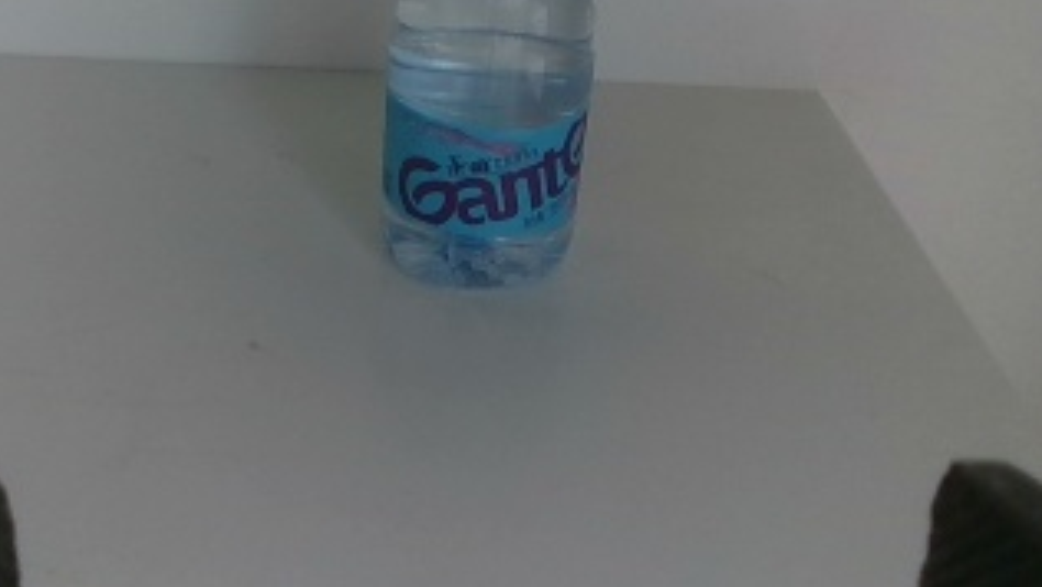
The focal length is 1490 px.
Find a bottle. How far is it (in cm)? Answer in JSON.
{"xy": [489, 64], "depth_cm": 47.3}
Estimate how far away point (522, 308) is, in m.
0.50
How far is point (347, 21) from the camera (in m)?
0.66
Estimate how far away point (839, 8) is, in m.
0.67
